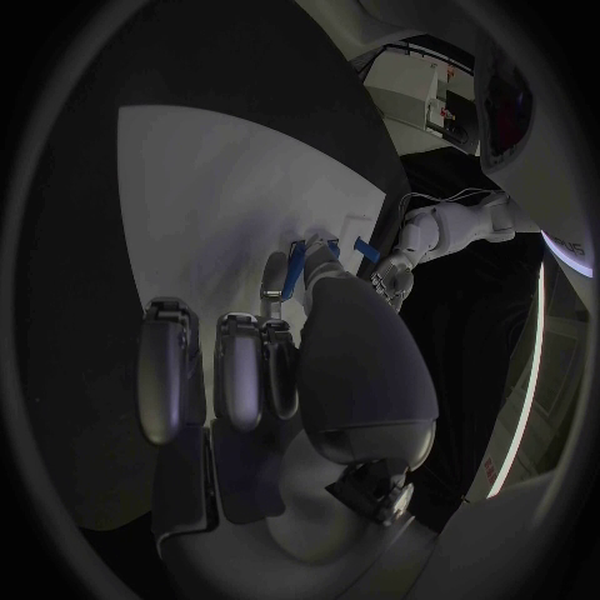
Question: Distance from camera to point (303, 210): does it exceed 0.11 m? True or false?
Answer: True

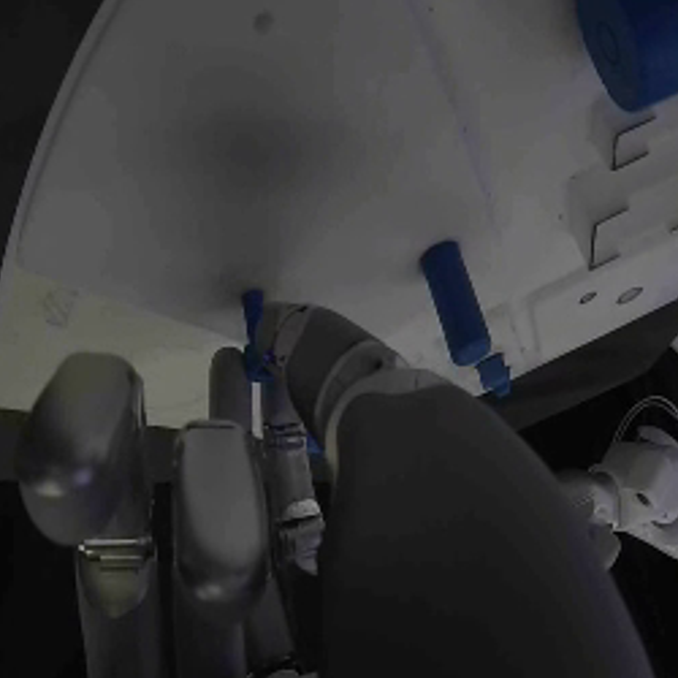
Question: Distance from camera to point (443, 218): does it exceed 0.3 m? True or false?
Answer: False

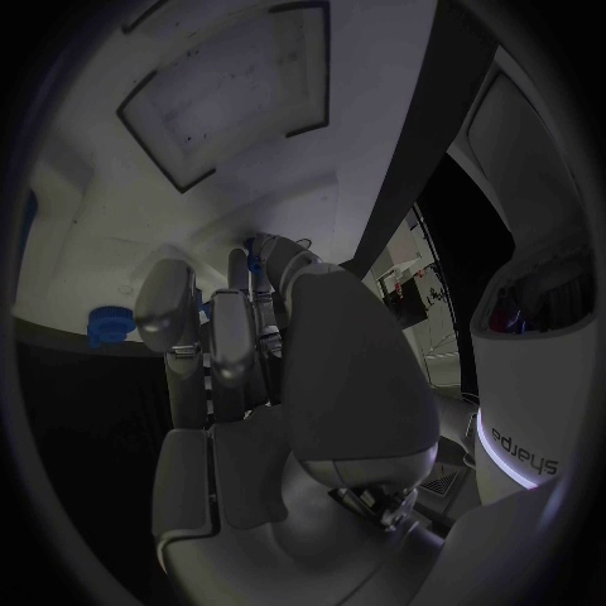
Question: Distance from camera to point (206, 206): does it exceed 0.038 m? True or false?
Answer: True

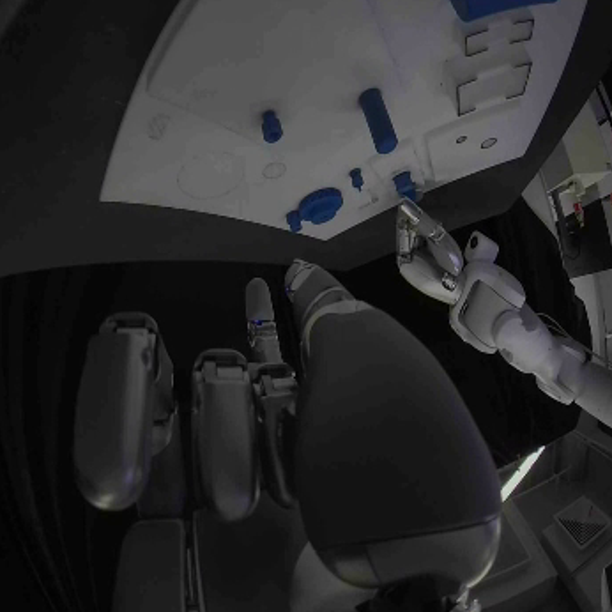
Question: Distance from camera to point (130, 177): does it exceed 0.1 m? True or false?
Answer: True

